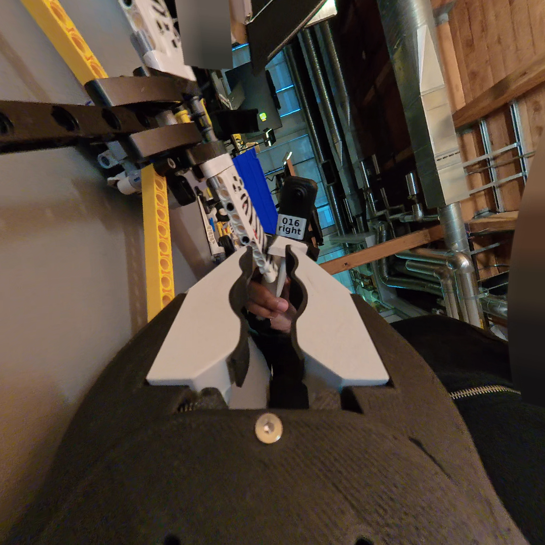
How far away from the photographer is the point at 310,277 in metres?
0.105

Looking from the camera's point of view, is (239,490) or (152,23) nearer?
(239,490)

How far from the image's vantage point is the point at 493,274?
303.3cm

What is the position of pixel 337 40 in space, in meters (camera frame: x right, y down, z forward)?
(1.231, -4.409, 4.340)

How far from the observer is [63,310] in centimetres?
8.0

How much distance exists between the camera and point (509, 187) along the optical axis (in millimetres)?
2593

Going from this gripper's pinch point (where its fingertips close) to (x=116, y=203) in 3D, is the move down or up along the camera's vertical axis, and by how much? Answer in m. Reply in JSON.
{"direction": "up", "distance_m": 0.025}

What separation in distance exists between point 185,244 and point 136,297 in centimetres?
9.6

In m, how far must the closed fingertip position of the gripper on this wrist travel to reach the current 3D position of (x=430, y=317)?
0.350

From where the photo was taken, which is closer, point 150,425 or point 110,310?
point 150,425

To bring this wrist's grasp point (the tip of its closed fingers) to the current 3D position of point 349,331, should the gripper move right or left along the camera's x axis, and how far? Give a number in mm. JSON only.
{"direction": "right", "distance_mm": 27}

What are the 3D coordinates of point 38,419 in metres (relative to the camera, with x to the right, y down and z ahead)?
(-0.065, 0.041, 0.063)

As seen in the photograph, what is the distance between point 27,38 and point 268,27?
0.406 metres

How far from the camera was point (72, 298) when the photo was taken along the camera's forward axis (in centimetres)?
8.5

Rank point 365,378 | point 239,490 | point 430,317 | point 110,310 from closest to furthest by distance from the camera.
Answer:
point 239,490 → point 365,378 → point 110,310 → point 430,317

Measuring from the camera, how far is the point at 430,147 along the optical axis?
240.0cm

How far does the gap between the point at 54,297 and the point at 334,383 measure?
96mm

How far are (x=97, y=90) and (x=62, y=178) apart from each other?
0.132ft

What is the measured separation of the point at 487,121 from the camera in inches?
102.06

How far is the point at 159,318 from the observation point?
8.3cm

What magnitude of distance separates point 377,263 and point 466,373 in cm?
446.6

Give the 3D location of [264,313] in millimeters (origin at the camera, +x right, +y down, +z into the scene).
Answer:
(-10, 51, 282)

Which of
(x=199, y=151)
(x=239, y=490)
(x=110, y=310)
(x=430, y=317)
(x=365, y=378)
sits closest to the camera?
(x=239, y=490)

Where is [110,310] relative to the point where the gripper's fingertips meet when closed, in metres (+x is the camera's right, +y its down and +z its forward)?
(-0.071, 0.031, -0.053)

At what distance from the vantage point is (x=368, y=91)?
405.4 centimetres

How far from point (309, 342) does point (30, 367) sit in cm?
8.2

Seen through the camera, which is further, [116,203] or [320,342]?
[116,203]
